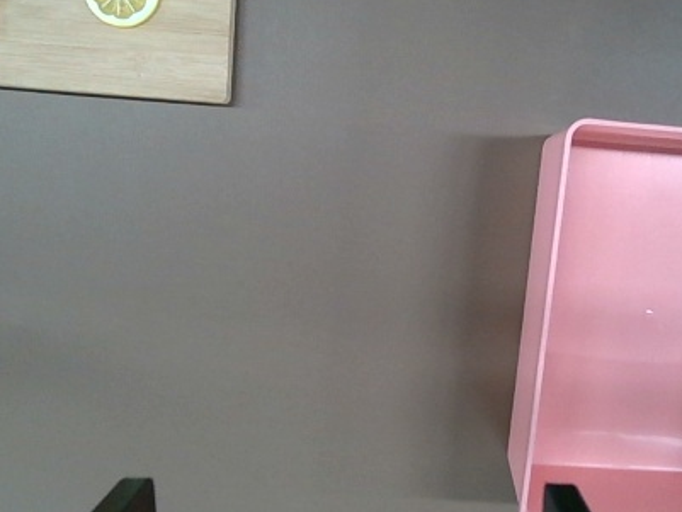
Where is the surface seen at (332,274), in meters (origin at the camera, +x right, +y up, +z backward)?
(-0.006, -0.016, -0.579)

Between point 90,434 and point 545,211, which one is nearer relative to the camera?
point 545,211

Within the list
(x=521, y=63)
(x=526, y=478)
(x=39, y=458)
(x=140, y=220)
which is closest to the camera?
(x=526, y=478)

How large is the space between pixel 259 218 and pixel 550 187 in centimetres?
24.4

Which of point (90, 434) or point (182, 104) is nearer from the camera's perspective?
point (182, 104)

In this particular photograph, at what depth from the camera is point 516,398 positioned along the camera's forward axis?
0.573 m

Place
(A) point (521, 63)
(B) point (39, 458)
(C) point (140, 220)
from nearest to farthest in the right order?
(A) point (521, 63), (C) point (140, 220), (B) point (39, 458)

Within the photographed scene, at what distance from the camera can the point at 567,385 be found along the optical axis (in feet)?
1.918

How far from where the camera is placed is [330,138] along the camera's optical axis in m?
0.561

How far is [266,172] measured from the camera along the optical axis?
0.568 m

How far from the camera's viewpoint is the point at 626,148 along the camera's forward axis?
548mm

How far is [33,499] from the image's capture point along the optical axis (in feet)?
2.049

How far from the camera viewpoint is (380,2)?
1.776ft

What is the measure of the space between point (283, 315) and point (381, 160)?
160 mm

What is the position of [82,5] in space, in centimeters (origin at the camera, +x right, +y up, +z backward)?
(-20.5, 20.0, -54.2)

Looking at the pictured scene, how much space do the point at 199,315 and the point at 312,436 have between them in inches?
5.85

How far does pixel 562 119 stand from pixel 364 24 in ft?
0.606

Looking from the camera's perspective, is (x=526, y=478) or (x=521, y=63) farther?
(x=521, y=63)

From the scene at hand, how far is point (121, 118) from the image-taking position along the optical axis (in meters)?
0.566

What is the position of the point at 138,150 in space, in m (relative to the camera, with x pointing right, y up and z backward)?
(-0.169, 0.089, -0.570)

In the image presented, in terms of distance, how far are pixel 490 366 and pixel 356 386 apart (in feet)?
0.401

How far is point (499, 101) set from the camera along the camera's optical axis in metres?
0.548

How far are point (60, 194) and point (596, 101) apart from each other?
1.518ft
